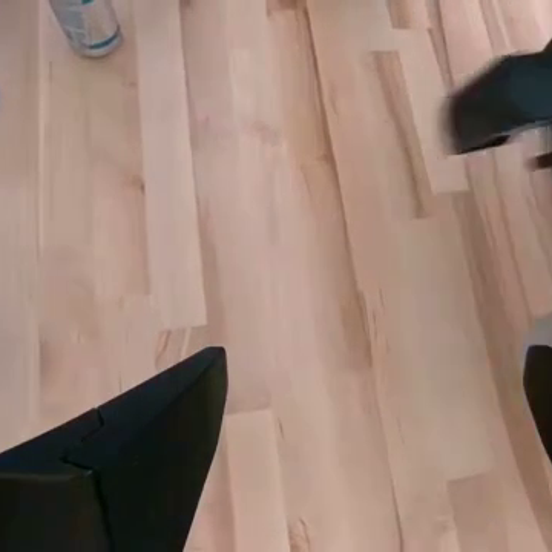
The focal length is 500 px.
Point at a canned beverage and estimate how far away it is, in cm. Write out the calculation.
Location: (101, 36)
Edge pixels: (62, 28), (118, 28)
Span in the image = 118 - 62 = 56 px
Real span ≈ 5.0 cm
Depth = focal length · real span / span in the image = 500 · 5.0 / 56 = 44.6 cm
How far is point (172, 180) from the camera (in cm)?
46.8
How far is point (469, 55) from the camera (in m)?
0.56
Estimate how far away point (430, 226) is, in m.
0.49
